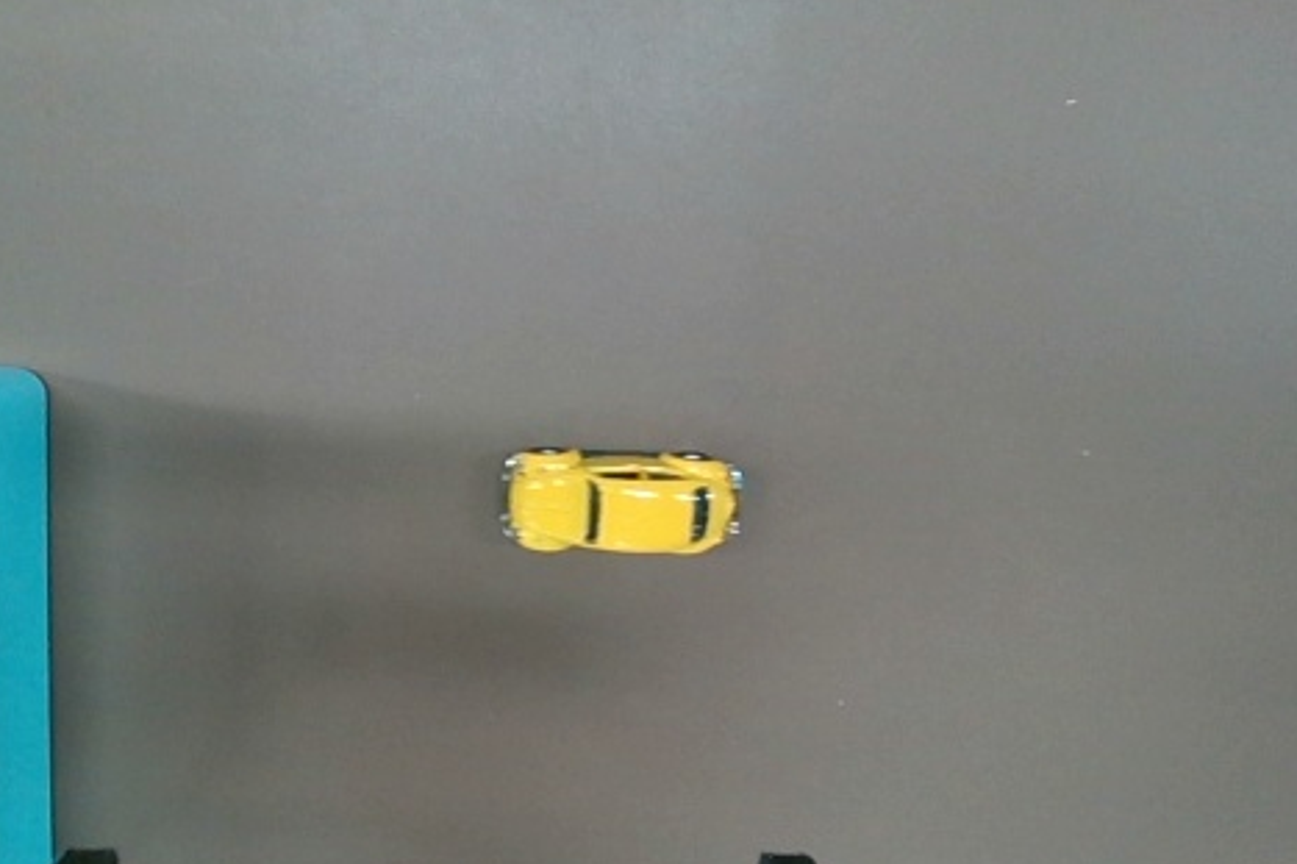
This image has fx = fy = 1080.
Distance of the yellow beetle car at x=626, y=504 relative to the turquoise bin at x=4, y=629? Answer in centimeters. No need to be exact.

A straight line from the turquoise bin at x=4, y=629 to the yellow beetle car at x=626, y=504 would be 27cm long.

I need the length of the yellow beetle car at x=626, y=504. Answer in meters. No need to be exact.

Tip to tip, the yellow beetle car at x=626, y=504 measures about 0.10m.

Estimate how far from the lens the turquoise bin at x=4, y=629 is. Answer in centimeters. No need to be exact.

From where the picture was taken, the turquoise bin at x=4, y=629 is about 46cm away.

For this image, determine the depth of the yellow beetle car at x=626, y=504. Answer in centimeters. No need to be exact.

The yellow beetle car at x=626, y=504 sits 45cm from the camera.

